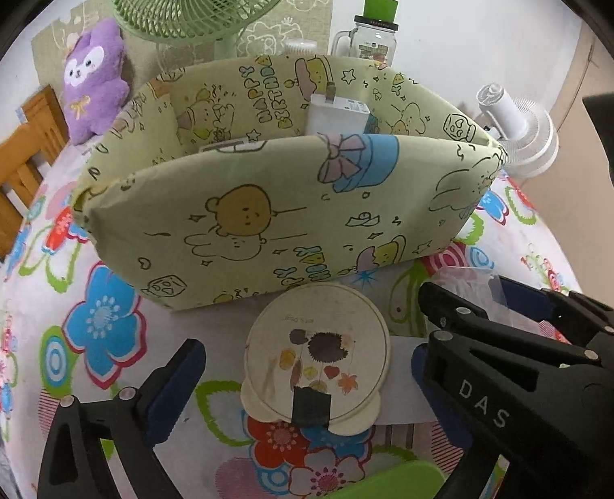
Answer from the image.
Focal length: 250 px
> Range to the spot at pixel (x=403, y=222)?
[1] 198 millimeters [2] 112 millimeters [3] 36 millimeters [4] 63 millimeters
[2] 112 millimeters
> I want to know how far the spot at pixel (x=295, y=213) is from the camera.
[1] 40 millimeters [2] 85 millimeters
[2] 85 millimeters
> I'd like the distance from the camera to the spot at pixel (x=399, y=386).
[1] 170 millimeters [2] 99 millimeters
[2] 99 millimeters
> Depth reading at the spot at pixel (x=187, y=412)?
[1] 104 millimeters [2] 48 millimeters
[1] 104 millimeters
